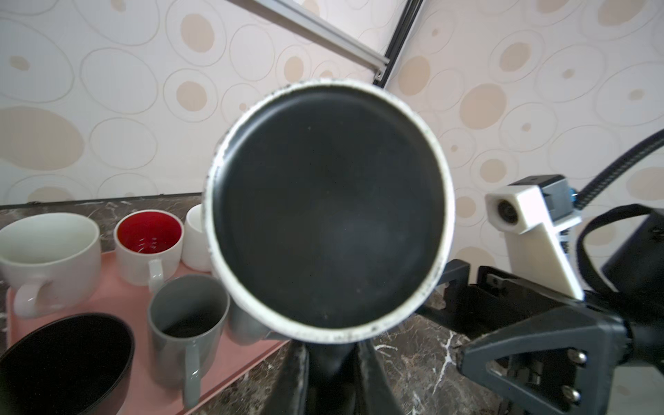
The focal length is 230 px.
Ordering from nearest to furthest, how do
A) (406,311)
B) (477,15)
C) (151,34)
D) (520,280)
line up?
(406,311), (520,280), (151,34), (477,15)

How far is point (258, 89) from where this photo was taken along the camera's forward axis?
0.567 metres

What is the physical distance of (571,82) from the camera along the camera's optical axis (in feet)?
1.600

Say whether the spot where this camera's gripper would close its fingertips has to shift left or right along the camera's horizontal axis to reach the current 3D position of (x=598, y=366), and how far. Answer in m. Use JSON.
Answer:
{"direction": "right", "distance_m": 0.148}

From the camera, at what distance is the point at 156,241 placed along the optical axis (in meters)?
0.388

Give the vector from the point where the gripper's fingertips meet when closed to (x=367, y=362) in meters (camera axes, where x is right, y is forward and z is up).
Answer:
(0.011, -0.031, 0.012)

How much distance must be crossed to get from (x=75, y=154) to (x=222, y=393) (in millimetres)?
474

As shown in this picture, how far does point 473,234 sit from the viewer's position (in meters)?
0.647

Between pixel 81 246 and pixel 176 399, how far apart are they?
22.6 centimetres

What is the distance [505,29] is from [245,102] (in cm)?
64.4

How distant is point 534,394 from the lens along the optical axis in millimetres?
136

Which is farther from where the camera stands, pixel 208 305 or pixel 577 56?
pixel 577 56

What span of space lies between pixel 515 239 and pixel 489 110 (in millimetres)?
534

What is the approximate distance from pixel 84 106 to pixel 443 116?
2.632 feet

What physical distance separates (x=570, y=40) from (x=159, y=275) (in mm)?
865

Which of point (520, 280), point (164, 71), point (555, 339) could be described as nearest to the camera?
point (555, 339)

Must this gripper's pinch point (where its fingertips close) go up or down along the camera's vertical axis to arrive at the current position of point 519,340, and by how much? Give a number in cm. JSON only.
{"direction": "down", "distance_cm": 2.1}

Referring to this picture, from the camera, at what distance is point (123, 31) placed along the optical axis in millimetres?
378

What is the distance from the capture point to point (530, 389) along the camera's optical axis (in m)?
0.142

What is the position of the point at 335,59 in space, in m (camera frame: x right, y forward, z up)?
(0.017, 0.648, 0.388)

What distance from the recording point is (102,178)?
471 mm

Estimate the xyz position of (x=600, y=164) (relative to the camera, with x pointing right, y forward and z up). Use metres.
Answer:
(0.554, 0.472, 0.083)

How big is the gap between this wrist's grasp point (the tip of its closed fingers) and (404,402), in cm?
40.5

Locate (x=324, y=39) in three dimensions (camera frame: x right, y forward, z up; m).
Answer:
(-0.013, 0.592, 0.402)

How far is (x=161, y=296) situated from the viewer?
0.863ft

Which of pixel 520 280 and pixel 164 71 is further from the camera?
pixel 164 71

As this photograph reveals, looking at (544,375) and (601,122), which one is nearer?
(544,375)
